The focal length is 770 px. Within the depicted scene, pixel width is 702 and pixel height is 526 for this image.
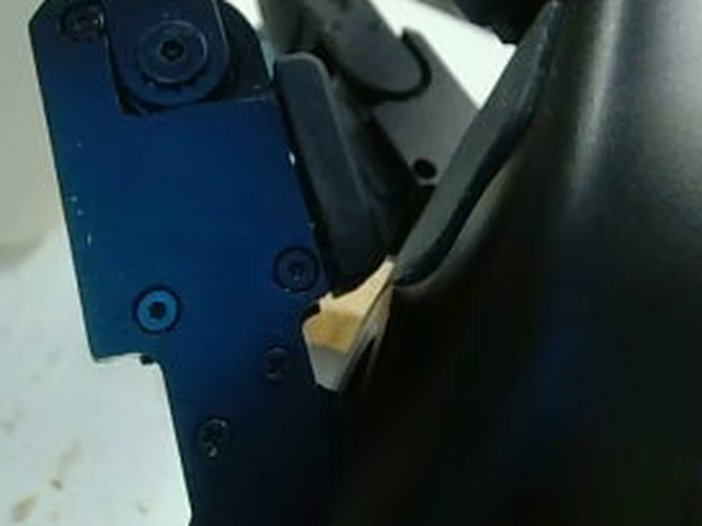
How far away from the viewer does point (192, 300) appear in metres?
0.07

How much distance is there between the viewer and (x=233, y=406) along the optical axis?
73 millimetres

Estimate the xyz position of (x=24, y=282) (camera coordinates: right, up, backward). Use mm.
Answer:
(-105, -6, -254)

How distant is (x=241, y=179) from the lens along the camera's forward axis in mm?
73

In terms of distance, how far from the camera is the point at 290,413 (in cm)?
7.3

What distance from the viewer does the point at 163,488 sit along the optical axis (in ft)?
0.74

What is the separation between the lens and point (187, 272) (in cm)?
7.2

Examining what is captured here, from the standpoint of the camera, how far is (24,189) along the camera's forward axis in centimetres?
23.7

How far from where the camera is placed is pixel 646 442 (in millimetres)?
55

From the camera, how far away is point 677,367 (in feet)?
0.19
